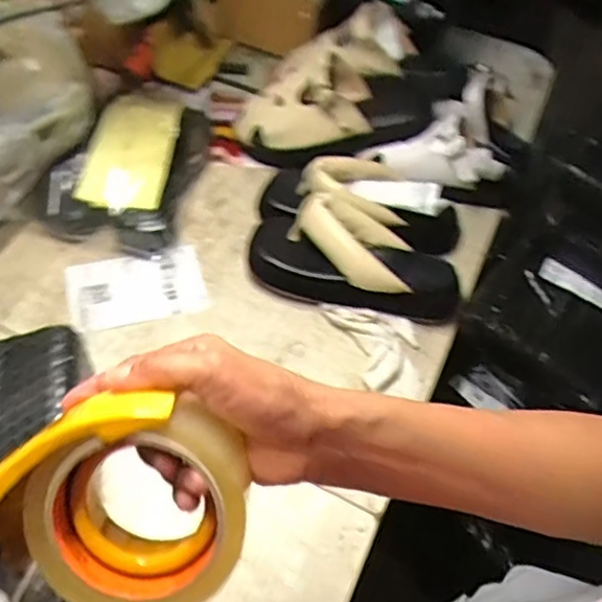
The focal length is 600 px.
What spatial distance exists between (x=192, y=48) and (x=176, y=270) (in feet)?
1.38

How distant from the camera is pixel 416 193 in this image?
71.5 centimetres

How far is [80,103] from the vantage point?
701 millimetres

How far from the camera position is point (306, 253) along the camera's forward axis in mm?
698

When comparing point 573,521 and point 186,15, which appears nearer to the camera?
point 573,521

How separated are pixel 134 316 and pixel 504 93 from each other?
0.60 meters

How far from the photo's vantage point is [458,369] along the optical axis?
0.78m

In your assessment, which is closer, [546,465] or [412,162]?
[546,465]

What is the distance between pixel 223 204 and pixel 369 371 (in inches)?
12.04

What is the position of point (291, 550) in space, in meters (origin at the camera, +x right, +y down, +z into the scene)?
(-0.009, 0.226, 0.546)

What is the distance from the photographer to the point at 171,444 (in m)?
0.27

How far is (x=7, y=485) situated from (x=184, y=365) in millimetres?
97

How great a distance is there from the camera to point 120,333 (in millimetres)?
650

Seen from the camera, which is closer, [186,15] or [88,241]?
[88,241]

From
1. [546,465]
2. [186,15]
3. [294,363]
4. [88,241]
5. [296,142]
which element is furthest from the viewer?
[186,15]

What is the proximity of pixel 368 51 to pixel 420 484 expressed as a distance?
0.66 m

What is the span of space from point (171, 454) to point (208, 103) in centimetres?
73.3

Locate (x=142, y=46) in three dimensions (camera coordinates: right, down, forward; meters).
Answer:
(-0.238, -0.383, 0.907)

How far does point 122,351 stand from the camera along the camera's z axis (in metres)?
0.65

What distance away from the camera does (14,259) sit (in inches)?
28.35

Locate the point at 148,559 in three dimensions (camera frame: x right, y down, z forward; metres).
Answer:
(-0.074, 0.125, 0.292)

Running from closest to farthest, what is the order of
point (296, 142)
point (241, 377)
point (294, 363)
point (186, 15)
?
1. point (241, 377)
2. point (294, 363)
3. point (296, 142)
4. point (186, 15)

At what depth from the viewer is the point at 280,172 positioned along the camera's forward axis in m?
0.83
